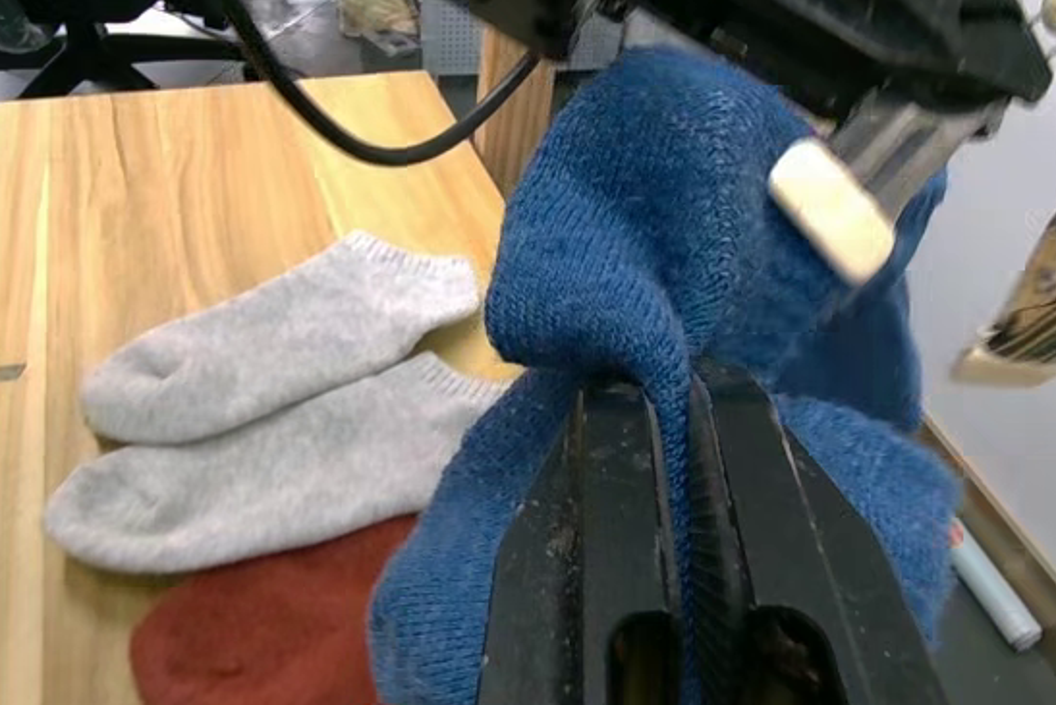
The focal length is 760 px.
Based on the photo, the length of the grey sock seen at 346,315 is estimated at 182 mm.
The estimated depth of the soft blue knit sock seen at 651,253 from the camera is 104 mm.
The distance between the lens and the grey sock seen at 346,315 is 363 mm.
